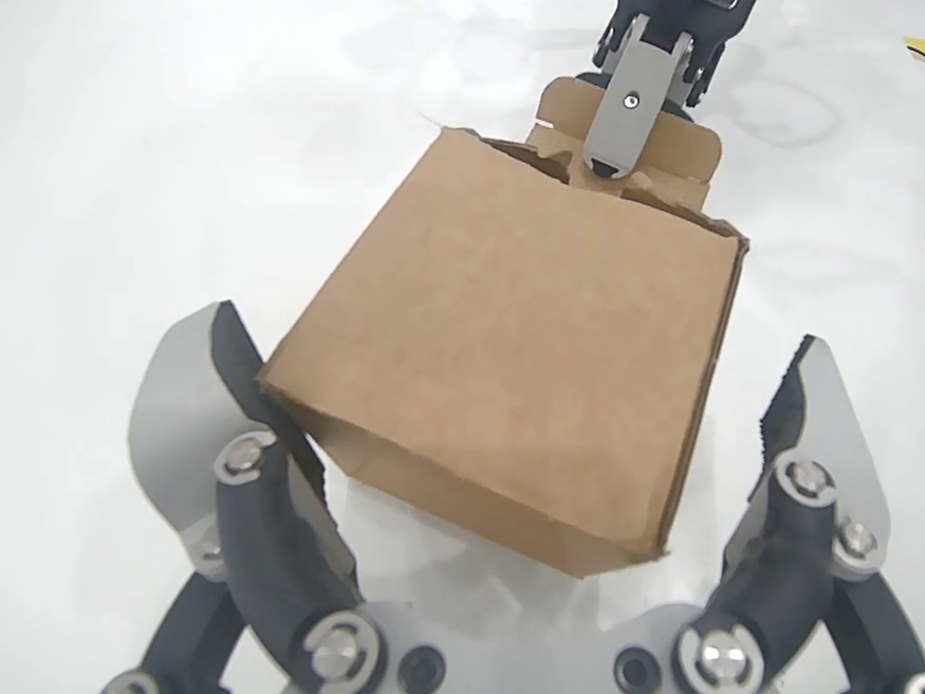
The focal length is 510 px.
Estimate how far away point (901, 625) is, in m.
0.074
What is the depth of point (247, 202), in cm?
20.8
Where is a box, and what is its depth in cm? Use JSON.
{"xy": [507, 354], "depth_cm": 9.9}
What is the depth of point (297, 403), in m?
0.091
